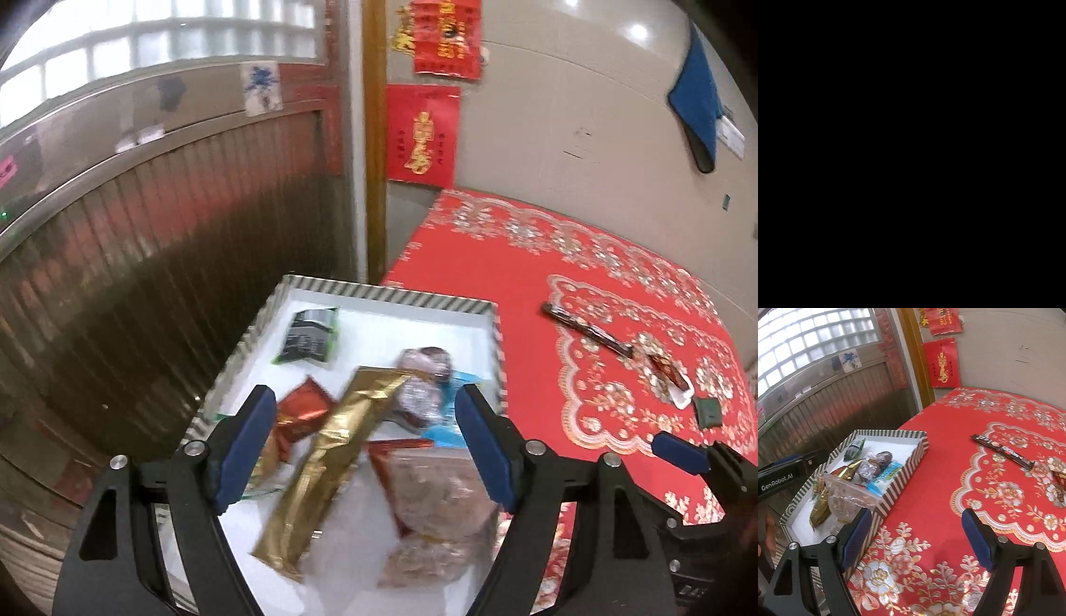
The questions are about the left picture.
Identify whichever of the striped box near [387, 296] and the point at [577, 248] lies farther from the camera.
the point at [577, 248]
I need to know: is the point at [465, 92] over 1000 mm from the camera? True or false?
false
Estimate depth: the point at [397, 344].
28.6 cm
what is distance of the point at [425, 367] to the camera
21.6 cm
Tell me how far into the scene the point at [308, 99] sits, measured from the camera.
41.1 cm
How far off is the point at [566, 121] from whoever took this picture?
44.3 cm
